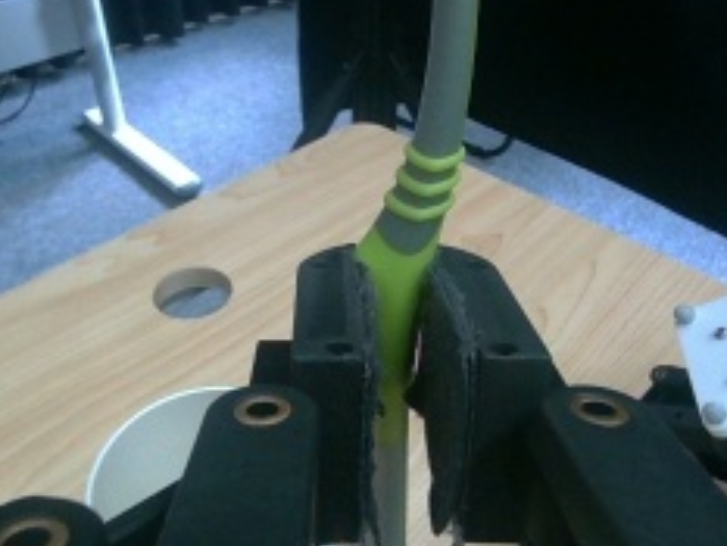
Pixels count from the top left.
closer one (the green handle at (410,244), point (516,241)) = the green handle at (410,244)
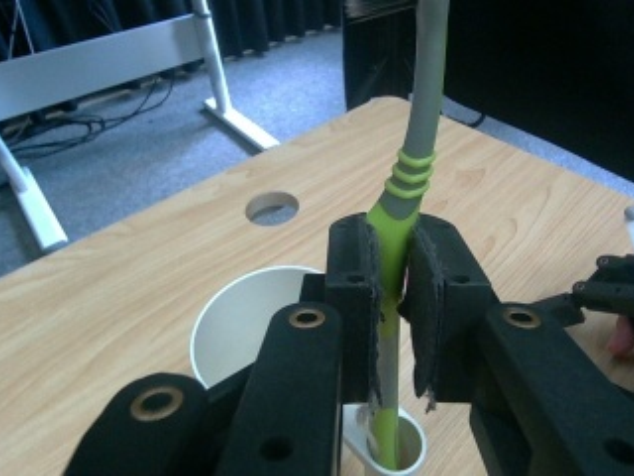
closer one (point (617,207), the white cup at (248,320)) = the white cup at (248,320)
